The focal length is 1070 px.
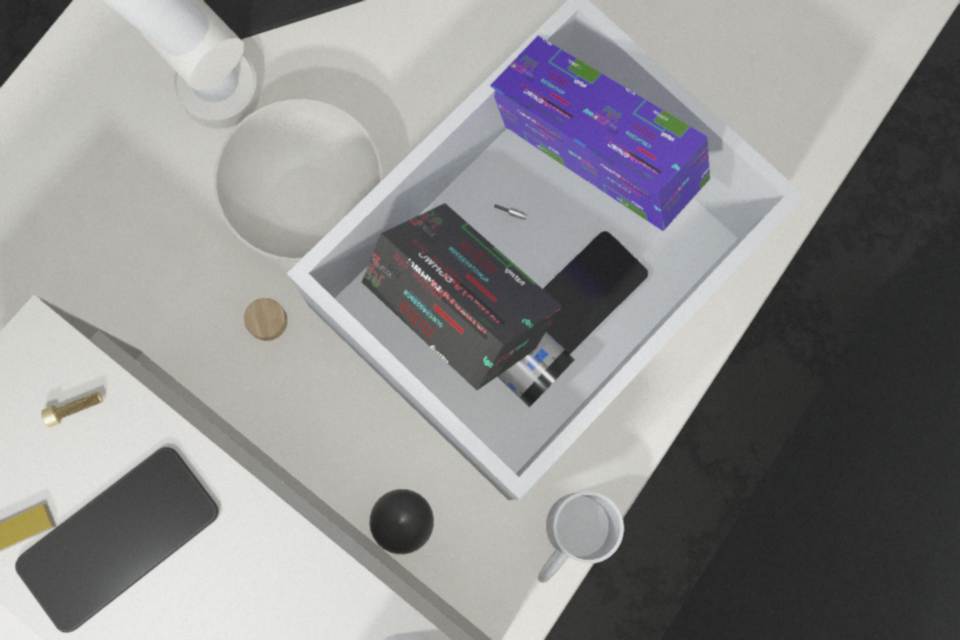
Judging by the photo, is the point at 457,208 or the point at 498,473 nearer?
the point at 498,473

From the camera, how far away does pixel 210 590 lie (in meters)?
0.818

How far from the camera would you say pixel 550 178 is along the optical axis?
3.922 ft

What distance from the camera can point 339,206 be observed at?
1.179 meters

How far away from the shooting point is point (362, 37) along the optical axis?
4.002 ft

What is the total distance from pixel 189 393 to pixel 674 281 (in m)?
0.540

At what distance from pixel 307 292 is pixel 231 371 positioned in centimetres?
20.5

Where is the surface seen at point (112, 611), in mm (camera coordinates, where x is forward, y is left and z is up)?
(813, 280, -222)

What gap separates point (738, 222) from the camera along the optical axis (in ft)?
3.793

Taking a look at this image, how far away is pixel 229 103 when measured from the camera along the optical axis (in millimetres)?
1164

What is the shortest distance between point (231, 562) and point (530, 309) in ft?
1.173

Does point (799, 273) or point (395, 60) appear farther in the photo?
point (799, 273)

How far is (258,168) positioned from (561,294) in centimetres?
36.0

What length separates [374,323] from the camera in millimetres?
1160

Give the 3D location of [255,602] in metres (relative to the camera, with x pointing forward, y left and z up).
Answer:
(0.818, 0.172, -0.216)

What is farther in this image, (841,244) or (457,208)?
(841,244)

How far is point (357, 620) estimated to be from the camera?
818mm
